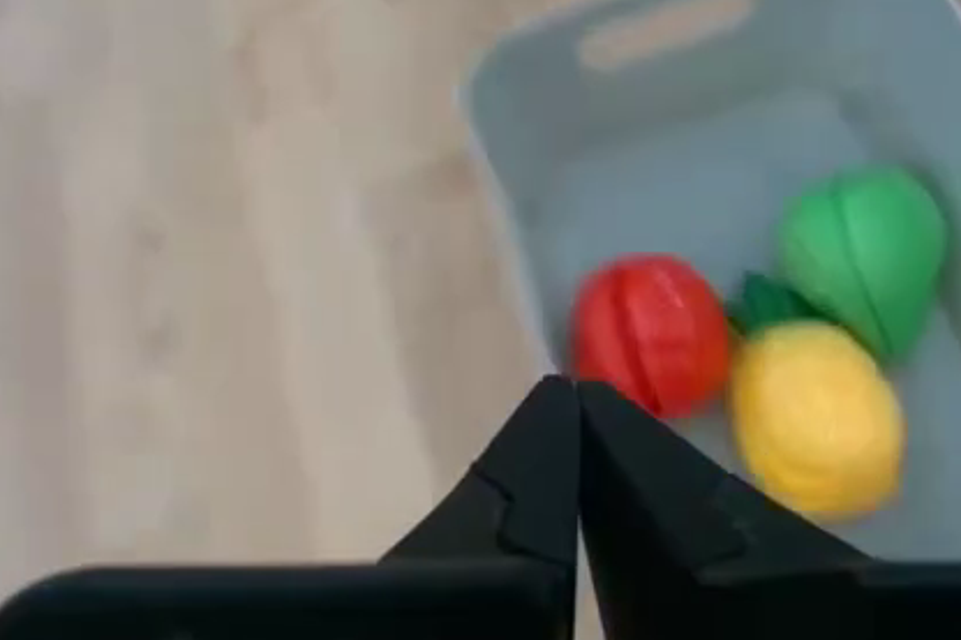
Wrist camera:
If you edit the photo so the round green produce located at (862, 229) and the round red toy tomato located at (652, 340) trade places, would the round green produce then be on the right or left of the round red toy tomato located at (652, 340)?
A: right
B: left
B
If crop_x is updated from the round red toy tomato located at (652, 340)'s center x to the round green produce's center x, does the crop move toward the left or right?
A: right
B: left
A
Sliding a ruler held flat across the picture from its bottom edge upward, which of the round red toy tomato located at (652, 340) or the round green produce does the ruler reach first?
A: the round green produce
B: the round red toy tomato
B
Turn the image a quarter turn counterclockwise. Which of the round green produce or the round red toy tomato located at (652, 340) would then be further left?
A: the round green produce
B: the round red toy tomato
A
